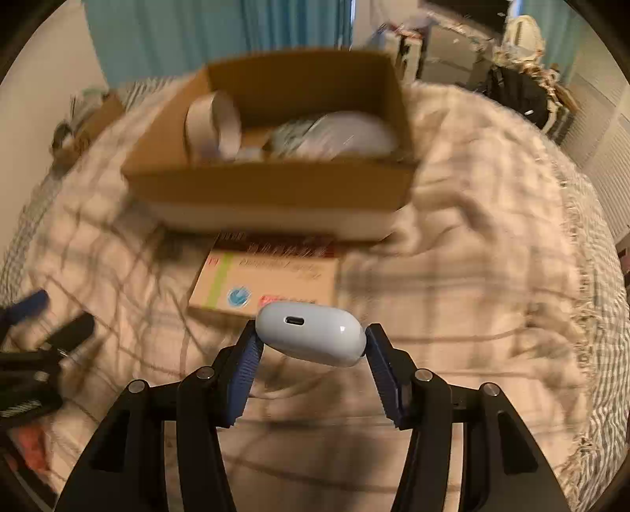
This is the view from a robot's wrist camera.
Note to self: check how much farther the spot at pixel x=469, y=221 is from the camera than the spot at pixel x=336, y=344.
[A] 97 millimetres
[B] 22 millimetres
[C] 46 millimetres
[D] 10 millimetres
[A]
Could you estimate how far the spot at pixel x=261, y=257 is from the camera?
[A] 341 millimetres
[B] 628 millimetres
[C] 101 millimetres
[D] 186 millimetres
[D]
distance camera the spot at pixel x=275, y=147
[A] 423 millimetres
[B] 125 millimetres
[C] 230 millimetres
[C]
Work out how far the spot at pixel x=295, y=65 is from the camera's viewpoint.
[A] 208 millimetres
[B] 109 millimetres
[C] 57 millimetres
[A]
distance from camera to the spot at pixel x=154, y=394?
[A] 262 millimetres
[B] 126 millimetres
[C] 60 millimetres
[C]
